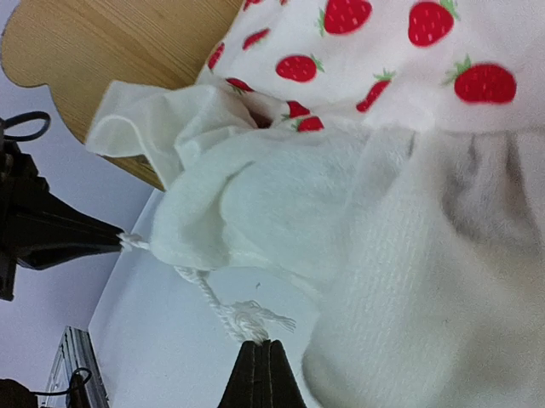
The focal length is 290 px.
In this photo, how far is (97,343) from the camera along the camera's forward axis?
372 millimetres

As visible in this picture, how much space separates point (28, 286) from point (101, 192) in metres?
0.206

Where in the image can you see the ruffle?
[409, 255]

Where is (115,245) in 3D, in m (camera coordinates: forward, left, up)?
(0.170, 0.097, -0.026)

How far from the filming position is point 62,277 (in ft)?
1.285

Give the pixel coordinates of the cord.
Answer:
[251,321]

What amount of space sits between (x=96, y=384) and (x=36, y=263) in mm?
275

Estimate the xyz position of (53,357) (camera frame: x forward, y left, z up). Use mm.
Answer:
(398, 403, -289)

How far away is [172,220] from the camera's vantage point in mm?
120

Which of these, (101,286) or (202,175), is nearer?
(202,175)

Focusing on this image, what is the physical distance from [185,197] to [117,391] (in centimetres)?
32.9

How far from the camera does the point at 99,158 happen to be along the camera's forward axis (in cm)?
39.4

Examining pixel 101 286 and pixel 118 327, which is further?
pixel 101 286

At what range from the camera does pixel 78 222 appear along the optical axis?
15.5 cm

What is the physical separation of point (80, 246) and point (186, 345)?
0.143 meters

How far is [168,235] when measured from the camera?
4.77 inches

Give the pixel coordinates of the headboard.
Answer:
[111, 42]

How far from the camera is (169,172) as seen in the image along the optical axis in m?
0.135

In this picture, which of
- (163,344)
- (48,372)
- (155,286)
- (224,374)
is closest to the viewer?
(224,374)

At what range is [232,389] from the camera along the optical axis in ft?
0.210
